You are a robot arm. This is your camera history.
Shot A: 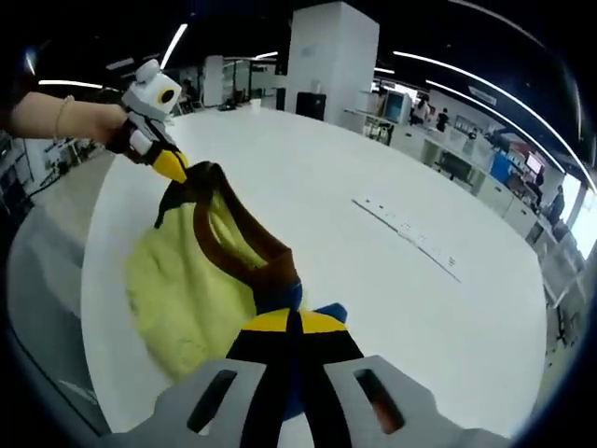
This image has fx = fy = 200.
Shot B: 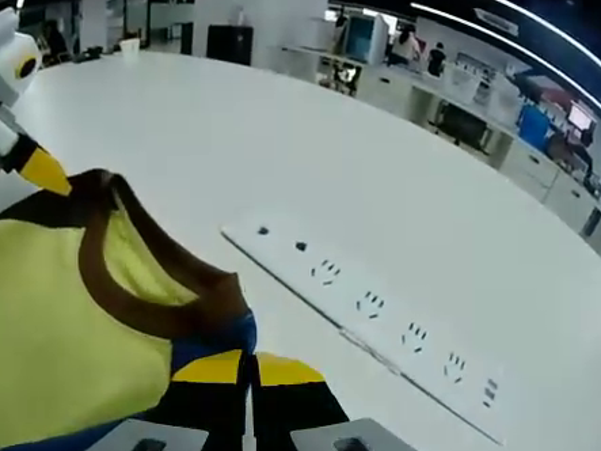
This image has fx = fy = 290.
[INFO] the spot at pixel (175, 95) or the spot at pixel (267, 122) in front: spot at pixel (267, 122)
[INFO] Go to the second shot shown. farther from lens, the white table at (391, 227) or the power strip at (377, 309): white table
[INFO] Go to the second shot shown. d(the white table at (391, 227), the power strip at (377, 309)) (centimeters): 11
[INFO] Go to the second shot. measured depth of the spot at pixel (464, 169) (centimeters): 49
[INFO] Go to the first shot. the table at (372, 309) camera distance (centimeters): 23
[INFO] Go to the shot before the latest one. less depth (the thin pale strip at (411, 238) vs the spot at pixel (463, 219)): thin pale strip at (411, 238)
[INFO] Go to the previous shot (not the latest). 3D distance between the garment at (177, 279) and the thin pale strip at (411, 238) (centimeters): 40
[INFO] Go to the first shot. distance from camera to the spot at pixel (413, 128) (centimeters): 186
